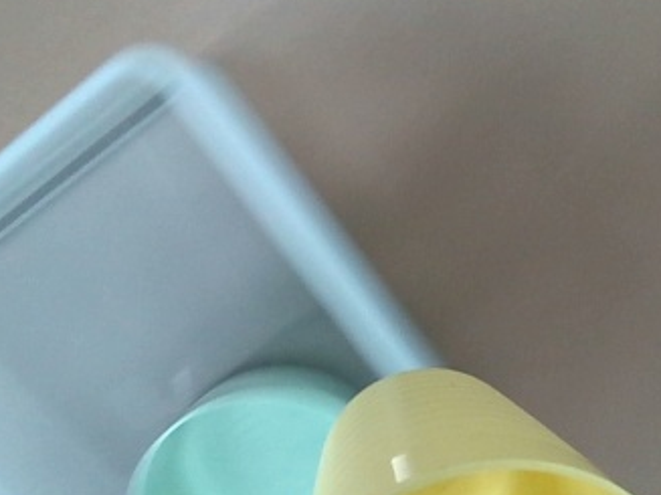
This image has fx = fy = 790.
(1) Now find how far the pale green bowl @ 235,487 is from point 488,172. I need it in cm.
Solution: 19.3 cm
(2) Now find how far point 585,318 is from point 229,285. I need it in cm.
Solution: 16.4 cm
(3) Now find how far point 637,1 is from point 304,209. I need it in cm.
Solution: 15.8 cm
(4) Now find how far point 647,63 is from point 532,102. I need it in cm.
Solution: 4.9 cm
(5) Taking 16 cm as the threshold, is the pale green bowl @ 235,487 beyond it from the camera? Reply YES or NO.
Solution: YES
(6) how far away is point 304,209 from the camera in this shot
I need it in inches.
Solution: 13.4 in
